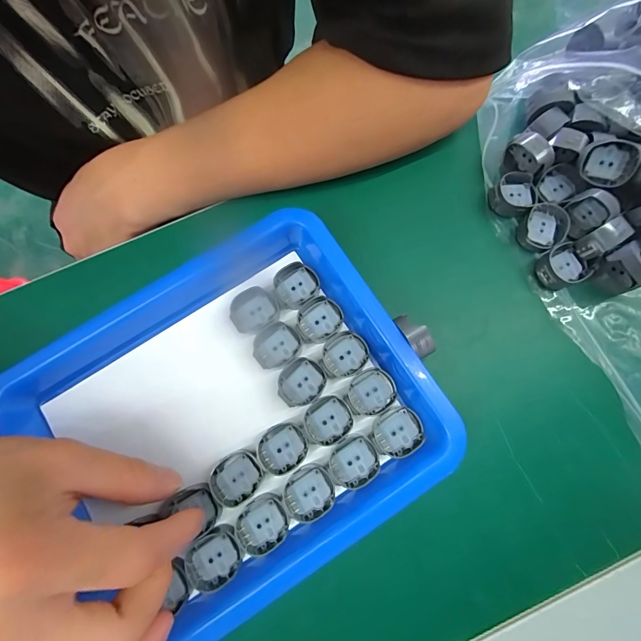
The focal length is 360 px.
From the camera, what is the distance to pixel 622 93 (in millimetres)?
217

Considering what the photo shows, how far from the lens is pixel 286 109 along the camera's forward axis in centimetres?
20.3

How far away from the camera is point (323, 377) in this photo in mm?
209

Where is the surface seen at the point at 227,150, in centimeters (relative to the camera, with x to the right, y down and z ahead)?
(-5.6, -10.3, 21.6)

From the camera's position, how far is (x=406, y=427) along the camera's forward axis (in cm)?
20.1

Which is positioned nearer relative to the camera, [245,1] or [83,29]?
[83,29]

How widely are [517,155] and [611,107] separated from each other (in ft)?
0.18

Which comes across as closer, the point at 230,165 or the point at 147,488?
the point at 147,488

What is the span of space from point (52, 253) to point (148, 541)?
117.2 cm

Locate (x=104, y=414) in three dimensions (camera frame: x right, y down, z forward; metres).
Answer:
(-0.131, 0.057, 0.216)

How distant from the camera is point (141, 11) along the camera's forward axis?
195 millimetres

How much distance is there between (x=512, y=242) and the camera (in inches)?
9.31

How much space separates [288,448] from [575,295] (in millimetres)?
201

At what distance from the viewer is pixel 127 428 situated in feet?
0.71

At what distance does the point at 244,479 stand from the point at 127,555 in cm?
7.1

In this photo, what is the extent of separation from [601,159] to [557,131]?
31mm

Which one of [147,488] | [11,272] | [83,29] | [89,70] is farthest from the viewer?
[11,272]

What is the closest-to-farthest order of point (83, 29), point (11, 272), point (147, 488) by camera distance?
point (147, 488) < point (83, 29) < point (11, 272)

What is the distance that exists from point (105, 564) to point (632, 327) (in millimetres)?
297

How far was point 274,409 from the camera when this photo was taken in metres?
0.21

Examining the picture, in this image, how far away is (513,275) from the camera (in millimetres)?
228

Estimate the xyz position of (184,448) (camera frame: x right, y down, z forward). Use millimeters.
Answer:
(-81, 76, 211)
